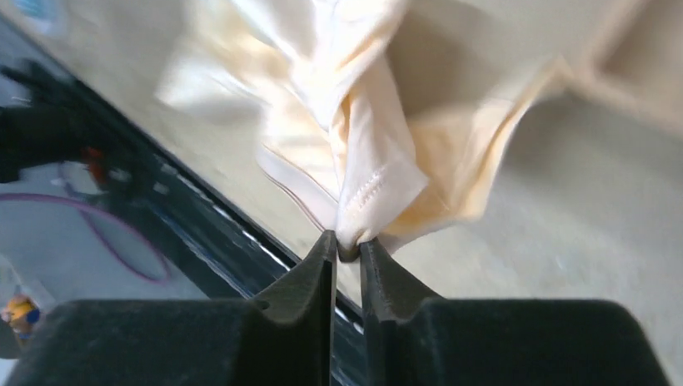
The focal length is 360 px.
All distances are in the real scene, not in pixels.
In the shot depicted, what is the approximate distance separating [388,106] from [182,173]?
0.268 meters

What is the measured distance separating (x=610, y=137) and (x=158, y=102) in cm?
35.1

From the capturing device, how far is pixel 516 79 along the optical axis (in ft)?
0.605

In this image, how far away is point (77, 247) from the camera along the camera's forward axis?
0.527m

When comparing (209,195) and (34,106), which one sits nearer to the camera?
(209,195)

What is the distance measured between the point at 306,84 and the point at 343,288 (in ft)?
0.568

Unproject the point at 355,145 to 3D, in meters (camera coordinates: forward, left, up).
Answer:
(0.142, -0.005, 0.019)

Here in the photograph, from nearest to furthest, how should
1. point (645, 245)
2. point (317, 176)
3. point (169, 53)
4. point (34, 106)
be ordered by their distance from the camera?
1. point (645, 245)
2. point (317, 176)
3. point (169, 53)
4. point (34, 106)

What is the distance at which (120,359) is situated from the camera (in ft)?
0.104

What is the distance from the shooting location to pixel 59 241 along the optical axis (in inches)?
21.97

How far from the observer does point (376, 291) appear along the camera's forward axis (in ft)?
0.272

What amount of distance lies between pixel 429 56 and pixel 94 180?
0.412m

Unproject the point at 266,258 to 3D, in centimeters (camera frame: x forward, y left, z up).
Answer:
(32.7, 6.7, -5.9)

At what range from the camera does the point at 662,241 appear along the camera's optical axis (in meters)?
0.173

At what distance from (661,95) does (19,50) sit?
1.991 feet

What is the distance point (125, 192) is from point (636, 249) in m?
0.458

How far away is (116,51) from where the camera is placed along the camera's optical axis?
1.146ft

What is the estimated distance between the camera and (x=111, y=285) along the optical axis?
1.677 feet

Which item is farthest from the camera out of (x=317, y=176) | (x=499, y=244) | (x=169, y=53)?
(x=169, y=53)

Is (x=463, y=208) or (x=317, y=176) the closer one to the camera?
(x=463, y=208)

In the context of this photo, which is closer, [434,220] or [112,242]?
[434,220]

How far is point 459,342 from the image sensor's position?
0.032 m

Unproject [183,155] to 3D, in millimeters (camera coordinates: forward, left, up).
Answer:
(347, 149, 35)
